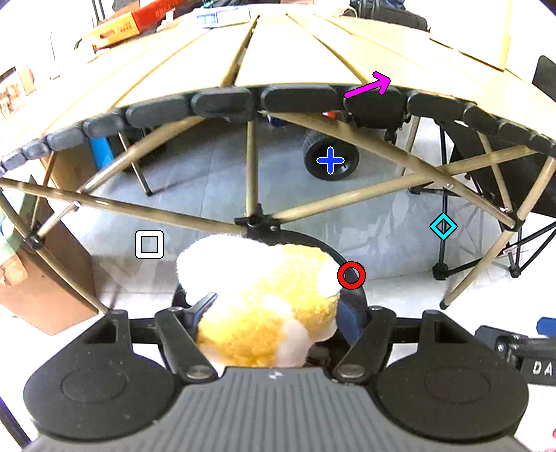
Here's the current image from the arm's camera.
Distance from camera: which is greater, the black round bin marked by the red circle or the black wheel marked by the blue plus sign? black wheel
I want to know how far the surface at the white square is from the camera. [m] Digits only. 0.671
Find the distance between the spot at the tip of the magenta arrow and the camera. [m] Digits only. 0.096
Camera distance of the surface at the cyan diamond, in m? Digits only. 0.564
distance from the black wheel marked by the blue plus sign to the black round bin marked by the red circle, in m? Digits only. 0.519
